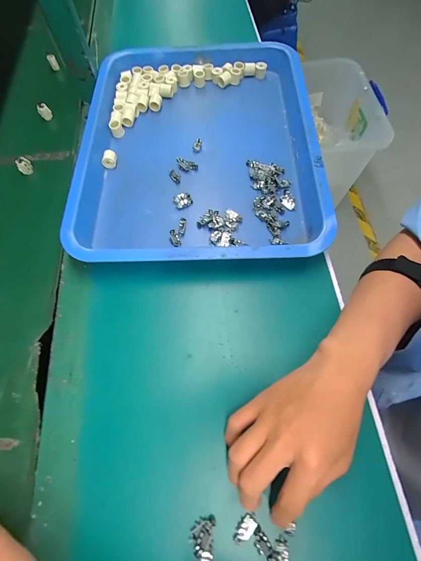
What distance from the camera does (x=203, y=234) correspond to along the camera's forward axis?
0.391 meters

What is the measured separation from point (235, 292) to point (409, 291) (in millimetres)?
199

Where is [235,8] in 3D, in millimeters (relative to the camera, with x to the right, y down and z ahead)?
(85, -909, 963)

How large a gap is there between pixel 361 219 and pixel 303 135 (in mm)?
1046

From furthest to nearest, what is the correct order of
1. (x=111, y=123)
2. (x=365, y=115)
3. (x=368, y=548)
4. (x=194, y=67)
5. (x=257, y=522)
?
(x=365, y=115) → (x=194, y=67) → (x=111, y=123) → (x=368, y=548) → (x=257, y=522)

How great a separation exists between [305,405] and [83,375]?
0.790 ft

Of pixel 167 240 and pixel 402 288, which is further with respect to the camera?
pixel 167 240

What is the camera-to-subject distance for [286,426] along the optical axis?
243 mm

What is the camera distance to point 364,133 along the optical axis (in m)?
1.058

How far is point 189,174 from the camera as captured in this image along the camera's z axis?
0.429 meters

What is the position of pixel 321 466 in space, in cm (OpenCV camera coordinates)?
(8.8, 14.6, 22.7)

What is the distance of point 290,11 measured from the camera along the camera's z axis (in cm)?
117.9

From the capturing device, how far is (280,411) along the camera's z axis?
0.258 m

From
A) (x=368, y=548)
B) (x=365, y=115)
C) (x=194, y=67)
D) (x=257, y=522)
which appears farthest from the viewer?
(x=365, y=115)

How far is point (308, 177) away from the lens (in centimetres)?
40.0

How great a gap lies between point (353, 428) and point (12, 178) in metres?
0.568

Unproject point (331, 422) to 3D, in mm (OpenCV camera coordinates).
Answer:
(102, 120, 243)

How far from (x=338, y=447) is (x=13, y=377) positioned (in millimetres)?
341

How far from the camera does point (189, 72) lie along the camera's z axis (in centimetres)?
51.6

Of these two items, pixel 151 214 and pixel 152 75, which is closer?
pixel 151 214

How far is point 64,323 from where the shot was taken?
352mm

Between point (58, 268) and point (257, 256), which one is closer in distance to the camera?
point (257, 256)

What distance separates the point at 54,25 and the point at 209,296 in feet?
1.486
